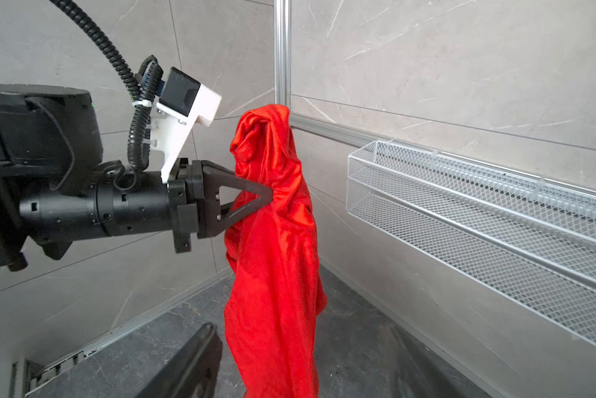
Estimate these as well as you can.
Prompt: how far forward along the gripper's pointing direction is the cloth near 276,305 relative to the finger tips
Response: 12.4cm

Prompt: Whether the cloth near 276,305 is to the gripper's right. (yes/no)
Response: no

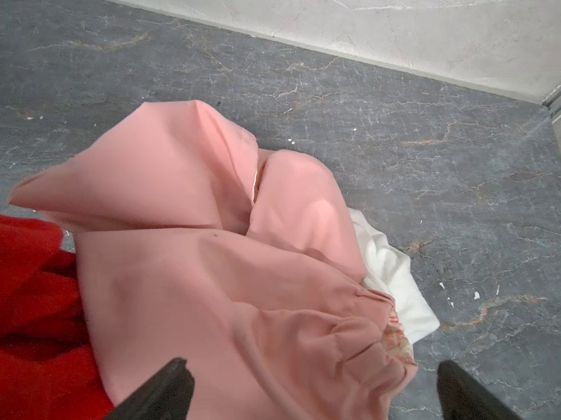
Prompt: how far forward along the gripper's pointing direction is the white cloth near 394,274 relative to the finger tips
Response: 15.3cm

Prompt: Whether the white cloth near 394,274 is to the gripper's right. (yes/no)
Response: yes

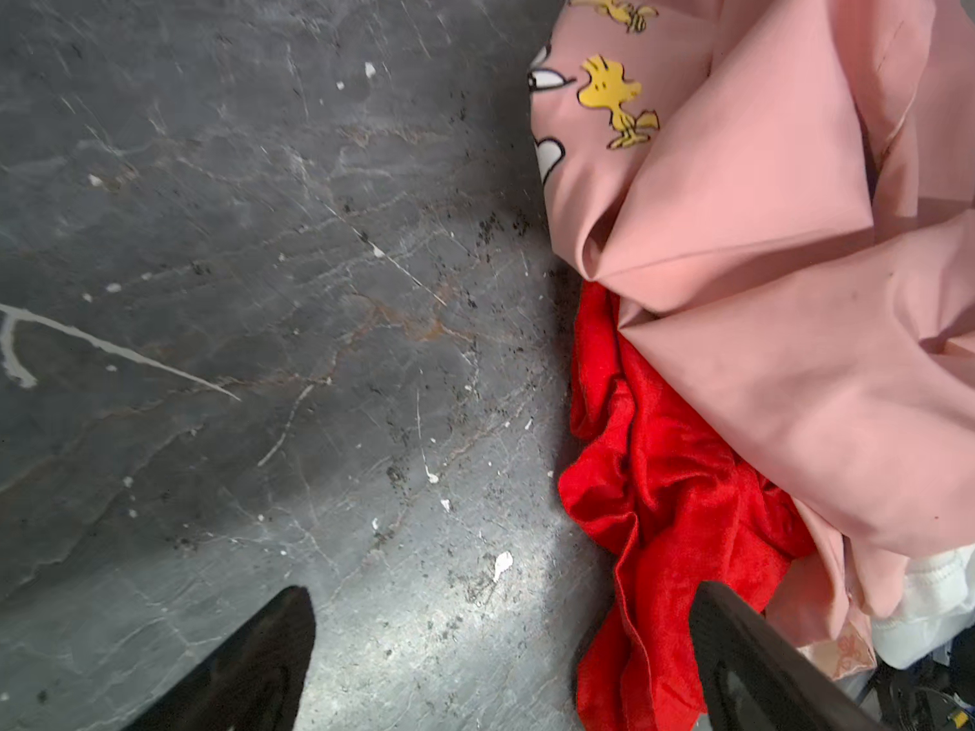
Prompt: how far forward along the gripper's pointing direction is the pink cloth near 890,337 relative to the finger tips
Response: 8.0cm

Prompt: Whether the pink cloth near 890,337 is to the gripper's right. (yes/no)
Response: yes

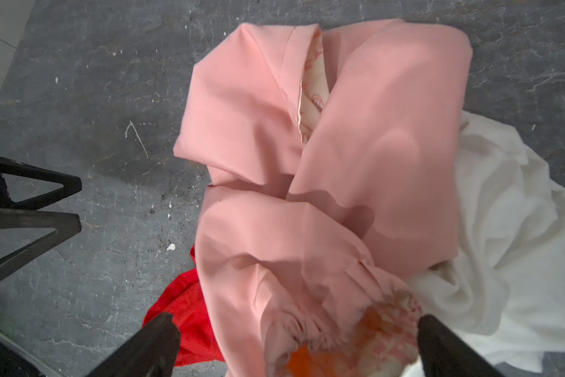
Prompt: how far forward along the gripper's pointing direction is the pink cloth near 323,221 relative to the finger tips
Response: 6.0cm

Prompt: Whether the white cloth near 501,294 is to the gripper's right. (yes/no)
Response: yes

